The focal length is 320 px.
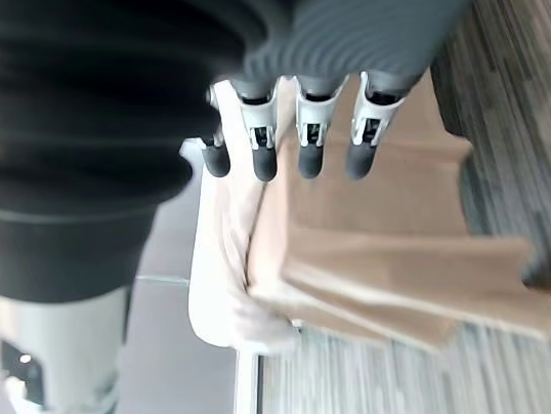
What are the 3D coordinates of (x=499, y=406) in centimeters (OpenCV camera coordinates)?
(40.4, 36.0, 57.7)

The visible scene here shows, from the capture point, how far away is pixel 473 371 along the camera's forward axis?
0.633 meters

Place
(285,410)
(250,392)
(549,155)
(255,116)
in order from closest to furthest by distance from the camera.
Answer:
(255,116) → (549,155) → (285,410) → (250,392)

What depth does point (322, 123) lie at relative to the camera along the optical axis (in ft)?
0.516

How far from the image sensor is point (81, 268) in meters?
0.059

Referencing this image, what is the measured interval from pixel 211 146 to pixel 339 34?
0.093 m

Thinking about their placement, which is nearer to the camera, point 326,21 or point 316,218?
point 326,21

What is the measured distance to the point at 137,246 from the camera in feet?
0.217

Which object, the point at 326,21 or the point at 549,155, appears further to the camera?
the point at 549,155

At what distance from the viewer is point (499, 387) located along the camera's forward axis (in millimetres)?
584

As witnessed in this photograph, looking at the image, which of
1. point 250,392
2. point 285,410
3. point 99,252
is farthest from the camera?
point 250,392

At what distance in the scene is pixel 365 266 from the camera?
0.448 m

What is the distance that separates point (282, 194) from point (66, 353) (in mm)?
418

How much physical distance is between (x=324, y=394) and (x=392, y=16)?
4.127 ft

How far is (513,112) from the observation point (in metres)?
0.672

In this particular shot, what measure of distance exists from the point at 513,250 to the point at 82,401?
0.586 meters

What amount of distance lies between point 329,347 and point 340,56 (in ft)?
3.905

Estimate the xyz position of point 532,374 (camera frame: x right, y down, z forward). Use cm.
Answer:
(43.1, 28.2, 54.2)

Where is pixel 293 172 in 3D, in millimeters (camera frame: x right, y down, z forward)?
(27, -50, 486)

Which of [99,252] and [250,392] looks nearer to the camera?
[99,252]

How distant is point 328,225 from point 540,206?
41.4cm

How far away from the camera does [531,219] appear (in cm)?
60.3

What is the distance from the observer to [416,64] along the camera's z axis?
4.00 inches
